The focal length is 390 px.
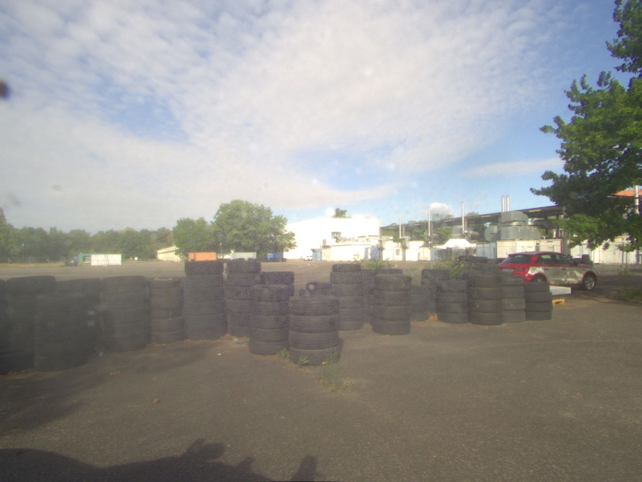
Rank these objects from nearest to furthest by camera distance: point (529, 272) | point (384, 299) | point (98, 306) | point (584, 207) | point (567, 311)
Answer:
point (98, 306) < point (384, 299) < point (567, 311) < point (584, 207) < point (529, 272)

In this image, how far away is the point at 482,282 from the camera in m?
8.39

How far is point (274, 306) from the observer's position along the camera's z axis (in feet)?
18.1

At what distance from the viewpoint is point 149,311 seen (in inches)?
249

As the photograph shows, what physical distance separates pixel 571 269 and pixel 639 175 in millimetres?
4568

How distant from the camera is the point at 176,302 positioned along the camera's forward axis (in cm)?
640

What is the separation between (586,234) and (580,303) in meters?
2.41

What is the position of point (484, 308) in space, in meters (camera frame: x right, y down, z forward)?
(3.37, 1.34, 8.31)

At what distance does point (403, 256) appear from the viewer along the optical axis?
7871 cm

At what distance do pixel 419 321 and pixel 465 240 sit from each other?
5689cm

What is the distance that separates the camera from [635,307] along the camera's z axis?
11408mm

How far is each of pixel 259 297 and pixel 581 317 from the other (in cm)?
796

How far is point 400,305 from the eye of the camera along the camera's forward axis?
7.05 metres

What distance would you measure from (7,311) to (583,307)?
13293mm

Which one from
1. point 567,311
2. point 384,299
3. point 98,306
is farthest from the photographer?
point 567,311

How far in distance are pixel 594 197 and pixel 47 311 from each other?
43.0 ft

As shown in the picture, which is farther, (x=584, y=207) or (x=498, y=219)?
(x=498, y=219)

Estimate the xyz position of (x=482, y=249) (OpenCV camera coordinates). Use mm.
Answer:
(23083, 1230, 57783)

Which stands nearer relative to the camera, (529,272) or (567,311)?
(567,311)

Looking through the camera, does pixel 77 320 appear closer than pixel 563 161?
Yes

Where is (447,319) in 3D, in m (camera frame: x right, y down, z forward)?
(2.67, 1.61, 8.52)

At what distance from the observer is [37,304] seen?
5327 mm

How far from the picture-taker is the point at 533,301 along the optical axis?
29.0 ft
